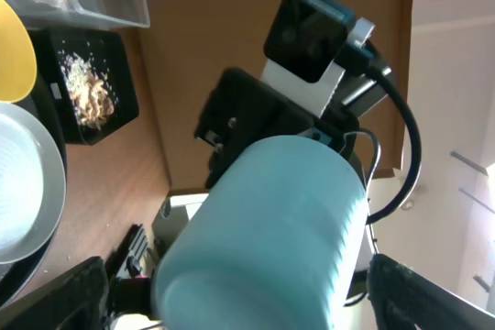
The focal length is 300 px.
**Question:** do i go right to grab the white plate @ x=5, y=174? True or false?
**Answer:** False.

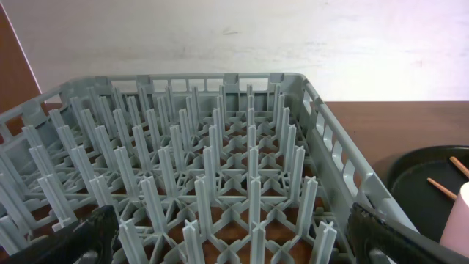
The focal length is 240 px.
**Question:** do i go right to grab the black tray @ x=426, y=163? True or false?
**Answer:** True.

